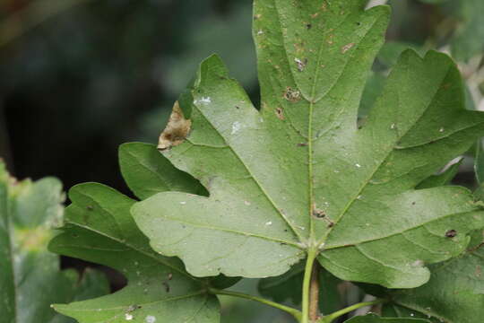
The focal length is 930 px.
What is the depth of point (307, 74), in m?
0.204
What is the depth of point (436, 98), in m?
0.196
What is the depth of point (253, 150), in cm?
20.7
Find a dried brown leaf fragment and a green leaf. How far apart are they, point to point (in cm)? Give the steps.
Dried brown leaf fragment: at (175, 129), depth: about 20.9 cm
Green leaf: at (152, 172), depth: about 21.1 cm
Gap across the image: about 1.1 cm
Depth gap = 21.1 - 20.9 = 0.2 cm
Total distance = sqrt(gap across the image^2 + depth gap^2) = sqrt(1.1^2 + 0.2^2) = 1.1 cm
